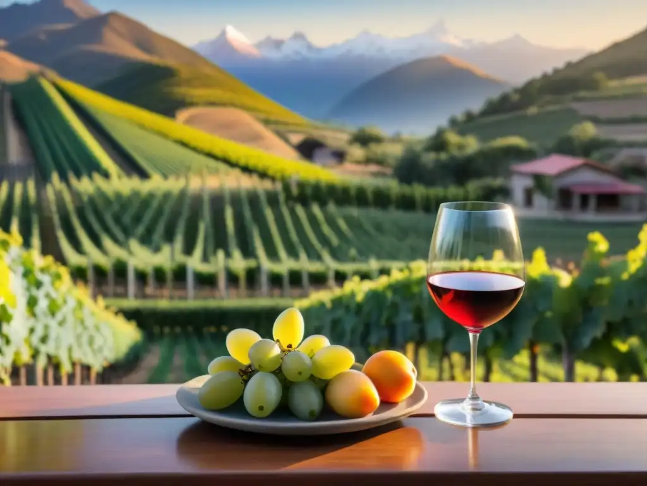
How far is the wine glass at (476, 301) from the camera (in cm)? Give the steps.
Opposite edges: (475, 202), (475, 426)
Actual size ≈ 20.4 cm
Size in pixels = 426 - 202 = 224 px
Focal length ≈ 790 px
Depth = focal length * actual size / size in pixels = 790 * 20.4 / 224 = 71.9 cm
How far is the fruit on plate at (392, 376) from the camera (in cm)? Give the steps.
Opposite edges: (377, 352), (406, 398)
Actual size ≈ 5.2 cm
Size in pixels = sqrt((406 - 377)^2 + (398 - 352)^2) = 54 px
Depth = focal length * actual size / size in pixels = 790 * 5.2 / 54 = 76.1 cm
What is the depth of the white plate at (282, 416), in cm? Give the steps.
Opposite edges: (175, 397), (422, 406)
Actual size ≈ 21.7 cm
Size in pixels = sqrt((422 - 175)^2 + (406 - 397)^2) = 247 px
Depth = focal length * actual size / size in pixels = 790 * 21.7 / 247 = 69.4 cm
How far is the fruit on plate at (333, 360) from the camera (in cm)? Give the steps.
Opposite edges: (311, 362), (354, 362)
Actual size ≈ 3.9 cm
Size in pixels = 354 - 311 = 43 px
Depth = focal length * actual size / size in pixels = 790 * 3.9 / 43 = 71.7 cm
